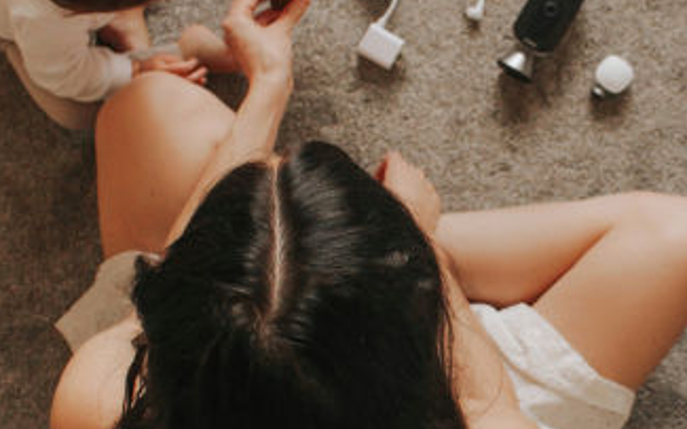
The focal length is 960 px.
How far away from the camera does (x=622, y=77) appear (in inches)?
45.5

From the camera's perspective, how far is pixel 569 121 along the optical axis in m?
1.20

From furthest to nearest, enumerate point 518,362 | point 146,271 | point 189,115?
1. point 189,115
2. point 518,362
3. point 146,271

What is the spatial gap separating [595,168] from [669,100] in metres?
0.13

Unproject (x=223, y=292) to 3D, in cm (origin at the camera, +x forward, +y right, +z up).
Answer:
(63, -7, -5)

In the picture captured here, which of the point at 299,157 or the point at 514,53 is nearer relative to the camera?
the point at 299,157

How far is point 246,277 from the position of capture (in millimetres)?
632

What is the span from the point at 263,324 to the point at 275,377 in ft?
0.11

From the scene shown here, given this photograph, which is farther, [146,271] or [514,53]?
[514,53]

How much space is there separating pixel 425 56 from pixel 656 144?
318 mm

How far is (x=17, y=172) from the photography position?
1.30m

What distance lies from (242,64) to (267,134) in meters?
0.12

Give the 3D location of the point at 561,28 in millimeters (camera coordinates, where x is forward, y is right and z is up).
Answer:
(1169, 270, 232)

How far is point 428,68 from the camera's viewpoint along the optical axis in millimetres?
1239

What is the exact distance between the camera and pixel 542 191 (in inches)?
47.2

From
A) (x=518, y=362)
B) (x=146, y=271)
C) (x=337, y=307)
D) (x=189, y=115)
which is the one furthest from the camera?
(x=189, y=115)

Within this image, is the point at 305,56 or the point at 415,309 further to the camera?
the point at 305,56

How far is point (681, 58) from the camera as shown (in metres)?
1.19

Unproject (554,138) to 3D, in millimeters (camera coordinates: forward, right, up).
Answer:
(1204, 270, 98)

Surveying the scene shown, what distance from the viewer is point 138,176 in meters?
1.09

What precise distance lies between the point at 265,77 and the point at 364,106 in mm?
173

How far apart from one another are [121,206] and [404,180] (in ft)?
1.04

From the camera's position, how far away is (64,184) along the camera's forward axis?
4.25 feet
